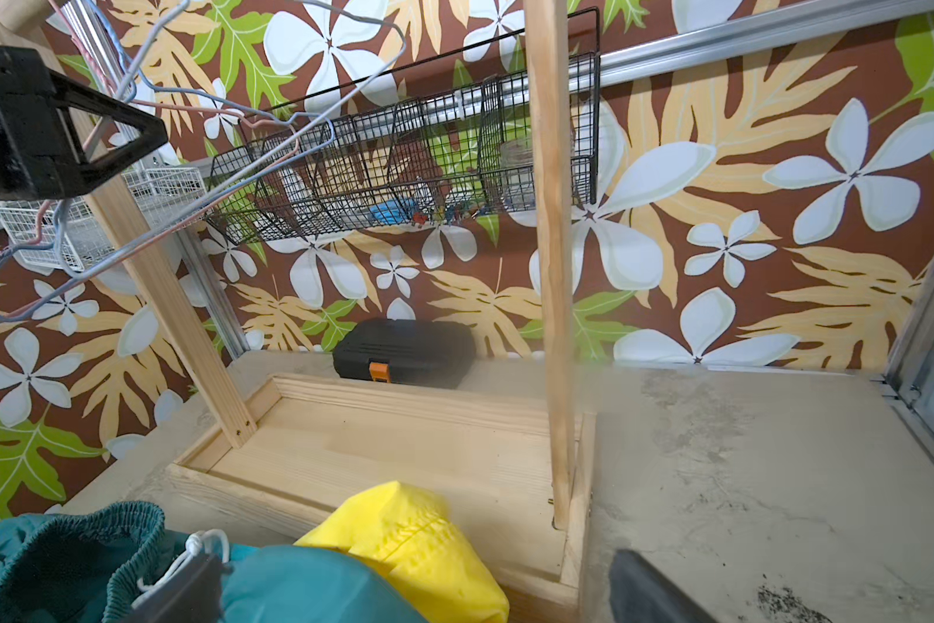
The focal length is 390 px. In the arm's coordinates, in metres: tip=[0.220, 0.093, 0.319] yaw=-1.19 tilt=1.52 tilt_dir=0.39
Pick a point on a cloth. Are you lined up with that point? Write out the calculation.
Cloth: at (390, 525)
Spot straight below the gripper: below the image
Offset right in the image ~ -0.054 m
Offset up in the image ~ 0.137 m
Image right, in the arm's axes = (cos(yaw), sin(yaw)) = (cos(-1.19), sin(-1.19)) = (0.372, -0.928)
Image up, in the arm's axes = (-sin(yaw), cos(yaw)) = (0.928, 0.372)
Move = offset right * image right + offset up * image up = -0.054 * (0.372, -0.928) + 0.137 * (0.928, 0.372) = (0.107, 0.101) m
Goal = tip + move = (0.220, 0.093) + (0.107, 0.101) = (0.327, 0.194) m
Length of the move = sqrt(0.107**2 + 0.101**2) = 0.147 m
Lined up (within 0.02 m)? 0.147 >= 0.02, so no
